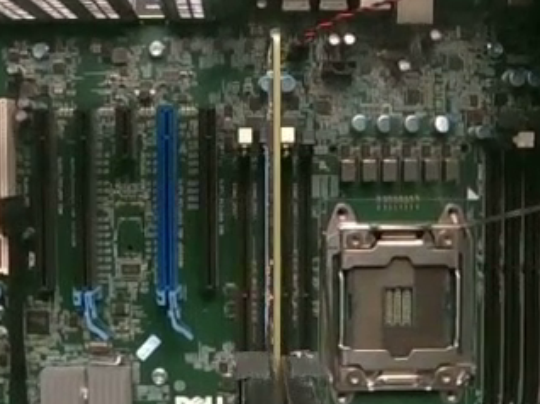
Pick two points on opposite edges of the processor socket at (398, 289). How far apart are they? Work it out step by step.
Physical size ≈ 8.4 cm
Edge pixels: (398, 223), (398, 389)
Apparent size = 389 - 223 = 166 px
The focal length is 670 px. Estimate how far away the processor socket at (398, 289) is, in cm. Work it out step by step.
Depth = focal length · physical size / apparent size = 670 · 8.4 / 166 = 33.9 cm
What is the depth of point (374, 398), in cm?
33.9
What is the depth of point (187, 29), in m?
0.34
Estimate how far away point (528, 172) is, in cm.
33.7
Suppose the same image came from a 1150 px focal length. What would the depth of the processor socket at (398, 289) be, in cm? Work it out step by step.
Depth = focal length · physical size / apparent size = 1150 · 8.4 / 166 = 58.2 cm
